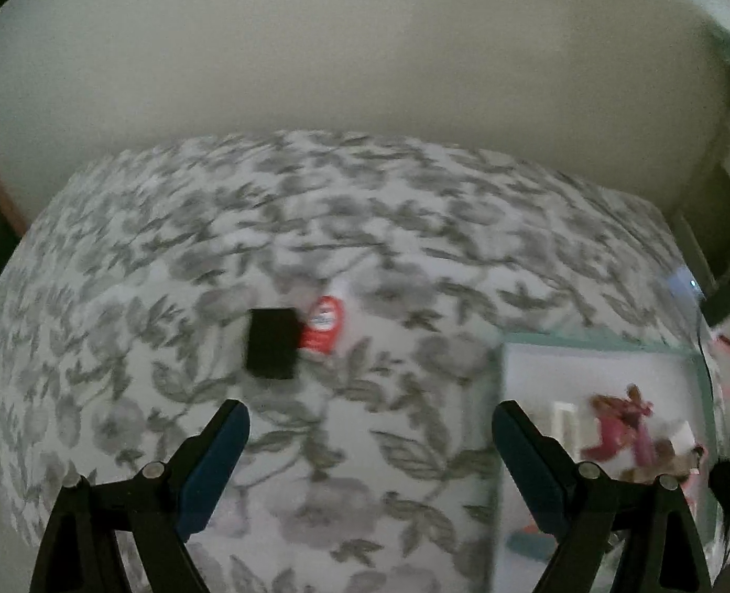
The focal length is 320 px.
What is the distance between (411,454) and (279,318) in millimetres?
144

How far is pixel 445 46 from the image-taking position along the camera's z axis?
34.7 centimetres

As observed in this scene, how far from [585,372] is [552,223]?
0.197 metres

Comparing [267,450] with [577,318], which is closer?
[267,450]

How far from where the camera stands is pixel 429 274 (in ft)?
0.963

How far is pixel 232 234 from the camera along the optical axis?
32.0 centimetres

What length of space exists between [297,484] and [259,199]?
1.033 ft

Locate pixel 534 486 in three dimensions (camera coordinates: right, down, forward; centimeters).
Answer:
(4.9, 5.4, 7.2)

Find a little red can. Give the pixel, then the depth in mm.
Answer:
(325, 325), 253 mm

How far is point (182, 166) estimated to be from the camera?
429 millimetres

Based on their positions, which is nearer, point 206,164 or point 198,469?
point 198,469

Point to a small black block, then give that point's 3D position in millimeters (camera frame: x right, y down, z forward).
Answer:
[272,343], at (-70, 35, 236)

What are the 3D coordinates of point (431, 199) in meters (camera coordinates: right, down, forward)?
(0.077, -0.114, 0.361)

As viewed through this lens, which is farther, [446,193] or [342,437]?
[446,193]

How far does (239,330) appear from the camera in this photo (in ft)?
0.888

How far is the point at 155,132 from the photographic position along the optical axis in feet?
1.605

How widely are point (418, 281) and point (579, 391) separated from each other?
0.182 m

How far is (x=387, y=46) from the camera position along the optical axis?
0.361 m

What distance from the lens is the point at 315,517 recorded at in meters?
0.187
